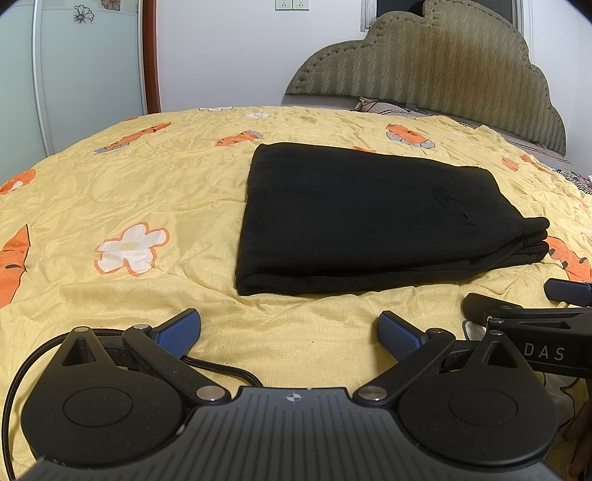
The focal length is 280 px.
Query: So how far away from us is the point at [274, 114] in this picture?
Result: 62.2 cm.
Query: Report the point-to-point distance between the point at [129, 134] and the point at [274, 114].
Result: 35.2 cm.
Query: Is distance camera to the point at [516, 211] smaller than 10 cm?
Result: No.
